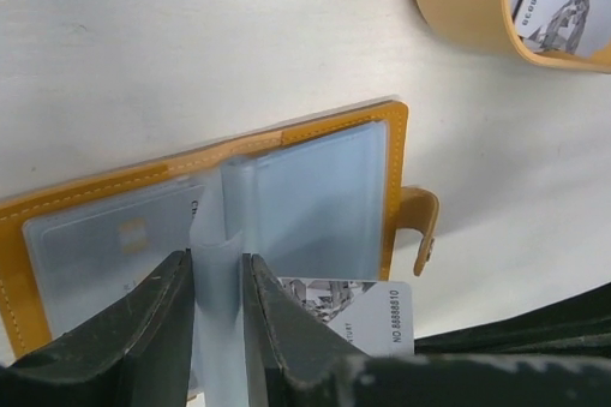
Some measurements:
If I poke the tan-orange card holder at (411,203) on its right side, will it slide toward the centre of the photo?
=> Yes.
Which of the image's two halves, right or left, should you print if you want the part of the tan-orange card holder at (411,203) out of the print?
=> Left.
